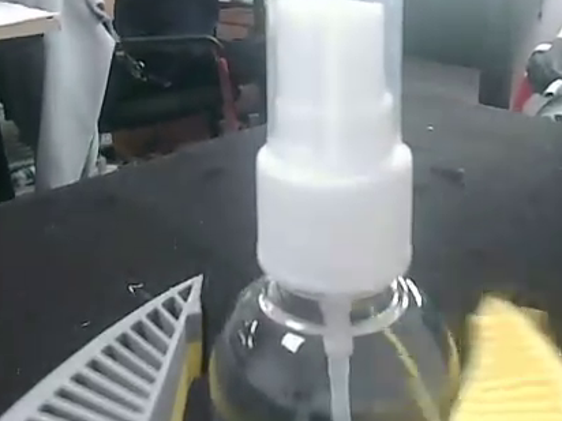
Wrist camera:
the held bottle seen at x=328, y=378 z distance from camera: 4.2 in
sensor-to-spot at pixel x=188, y=0 distance: 69.6 in
Euclidean the held bottle seen at x=328, y=378–the spot at pixel x=364, y=399: 0.3 in
more remote of the spot at pixel x=33, y=14 and the spot at pixel x=364, y=399: the spot at pixel x=33, y=14
measured depth of the spot at pixel x=412, y=274: 10.6 in
the spot at pixel x=75, y=229 observed depth: 12.5 in
estimated depth of the spot at pixel x=68, y=60: 60.8 in
